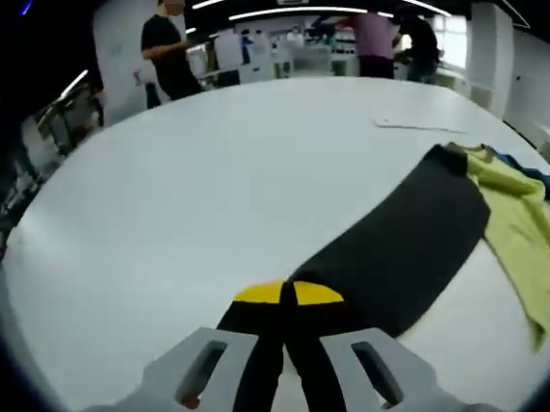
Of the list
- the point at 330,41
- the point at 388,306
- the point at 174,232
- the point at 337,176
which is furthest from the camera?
the point at 330,41

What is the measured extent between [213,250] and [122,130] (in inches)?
35.96

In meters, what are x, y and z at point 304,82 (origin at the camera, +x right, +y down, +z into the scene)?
(0.114, -0.493, 0.706)

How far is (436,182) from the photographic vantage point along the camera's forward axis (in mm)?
209

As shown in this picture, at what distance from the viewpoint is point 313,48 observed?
1618 millimetres

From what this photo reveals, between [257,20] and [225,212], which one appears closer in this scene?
[225,212]

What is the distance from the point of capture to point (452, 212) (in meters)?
0.17

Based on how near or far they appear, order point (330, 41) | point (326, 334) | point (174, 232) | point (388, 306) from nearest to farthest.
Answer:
point (326, 334) → point (388, 306) → point (174, 232) → point (330, 41)

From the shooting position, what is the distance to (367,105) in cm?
45.3

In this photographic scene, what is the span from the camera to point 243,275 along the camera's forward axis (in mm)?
178

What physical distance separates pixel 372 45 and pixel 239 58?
139.1 cm

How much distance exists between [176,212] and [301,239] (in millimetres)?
168

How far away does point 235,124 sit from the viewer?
440 mm

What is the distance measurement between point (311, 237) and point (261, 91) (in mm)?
634

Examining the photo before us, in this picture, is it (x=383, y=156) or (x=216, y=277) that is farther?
(x=383, y=156)

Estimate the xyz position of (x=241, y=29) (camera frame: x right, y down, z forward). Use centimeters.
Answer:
(-109.4, -512.3, 427.2)

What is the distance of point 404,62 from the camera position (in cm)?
155.6

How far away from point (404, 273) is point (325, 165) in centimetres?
18.6

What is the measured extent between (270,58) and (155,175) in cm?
212.0

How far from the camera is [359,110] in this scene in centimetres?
42.7

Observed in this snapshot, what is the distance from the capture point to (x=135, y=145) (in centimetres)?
48.9

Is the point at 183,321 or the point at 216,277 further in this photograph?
the point at 216,277

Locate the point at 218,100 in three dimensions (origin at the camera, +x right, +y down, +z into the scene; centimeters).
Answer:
(-21.2, -37.9, 65.6)
